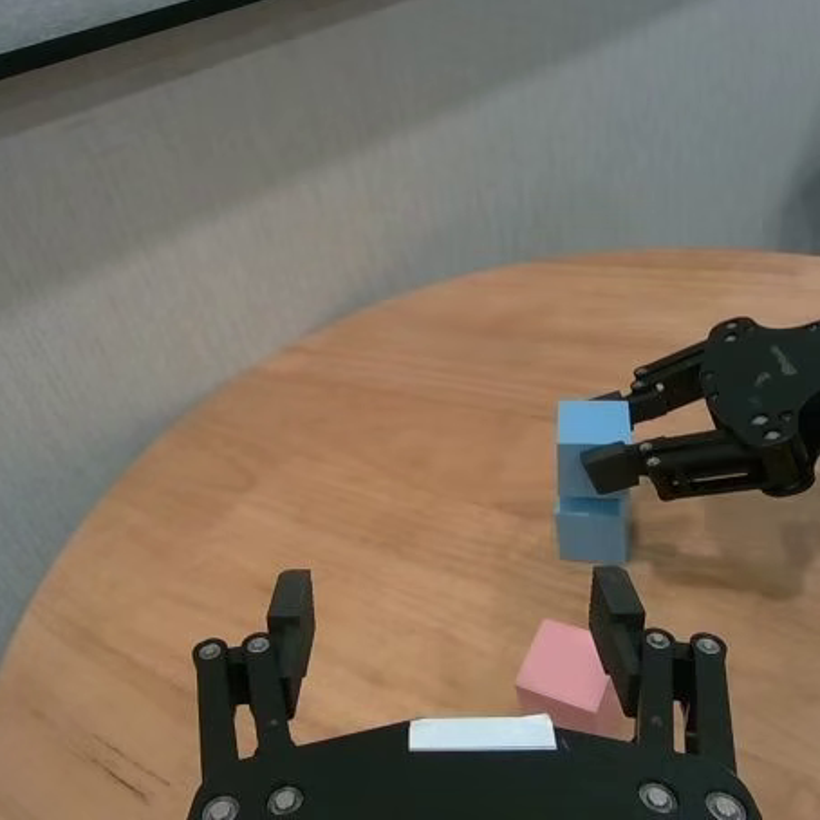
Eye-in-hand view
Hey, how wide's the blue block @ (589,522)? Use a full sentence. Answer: A grasp on the blue block @ (589,522) requires a jaw opening of about 3.1 centimeters.
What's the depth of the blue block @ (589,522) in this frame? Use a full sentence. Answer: Along the camera's viewing axis, the blue block @ (589,522) is 30.7 centimeters out.
